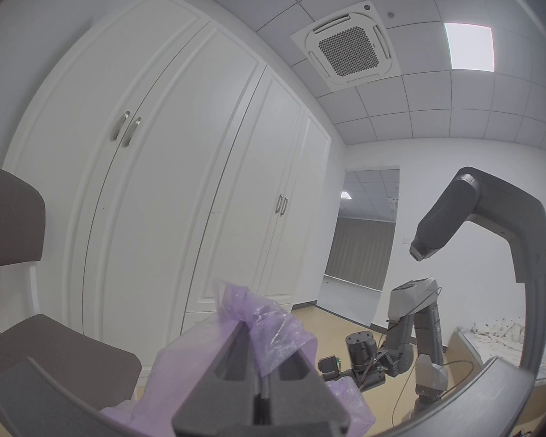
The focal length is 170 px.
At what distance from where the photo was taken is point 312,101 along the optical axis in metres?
2.13

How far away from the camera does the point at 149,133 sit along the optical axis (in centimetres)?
46.4

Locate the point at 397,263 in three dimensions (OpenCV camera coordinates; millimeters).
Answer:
(1720, 591, 2004)

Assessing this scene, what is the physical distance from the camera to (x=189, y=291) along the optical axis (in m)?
0.61

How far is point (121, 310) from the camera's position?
16.49 inches

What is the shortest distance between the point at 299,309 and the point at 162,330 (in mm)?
2135

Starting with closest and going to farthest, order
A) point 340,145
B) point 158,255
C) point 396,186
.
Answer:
point 158,255 < point 340,145 < point 396,186

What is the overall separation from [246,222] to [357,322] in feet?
7.90

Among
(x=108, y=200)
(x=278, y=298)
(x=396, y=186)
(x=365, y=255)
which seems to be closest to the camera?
(x=108, y=200)

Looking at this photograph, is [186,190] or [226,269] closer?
[186,190]

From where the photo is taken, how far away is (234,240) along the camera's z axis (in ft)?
2.51

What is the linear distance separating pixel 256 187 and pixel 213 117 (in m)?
0.37

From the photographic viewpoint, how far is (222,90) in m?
0.64

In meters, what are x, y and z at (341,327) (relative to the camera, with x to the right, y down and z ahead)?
(0.907, 1.384, 1.886)

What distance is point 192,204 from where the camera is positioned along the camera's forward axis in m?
0.61

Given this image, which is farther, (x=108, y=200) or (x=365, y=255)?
(x=365, y=255)

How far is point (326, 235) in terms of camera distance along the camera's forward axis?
2680 millimetres

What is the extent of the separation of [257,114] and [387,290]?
2547 mm

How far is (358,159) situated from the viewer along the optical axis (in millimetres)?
2839

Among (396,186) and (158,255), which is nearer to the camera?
(158,255)

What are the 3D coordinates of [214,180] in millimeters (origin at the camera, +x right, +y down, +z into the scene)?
(-236, -156, 666)

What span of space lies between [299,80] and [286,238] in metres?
2.13

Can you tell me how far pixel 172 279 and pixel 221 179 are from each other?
45.0 cm
